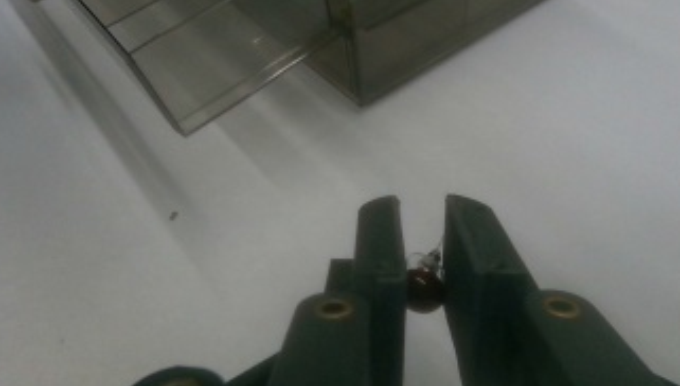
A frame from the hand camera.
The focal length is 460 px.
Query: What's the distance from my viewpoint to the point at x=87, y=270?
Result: Around 16.4 centimeters.
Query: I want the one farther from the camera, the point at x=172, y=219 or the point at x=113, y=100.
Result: Farther: the point at x=113, y=100
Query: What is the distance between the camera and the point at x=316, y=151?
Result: The depth is 18.3 centimeters.
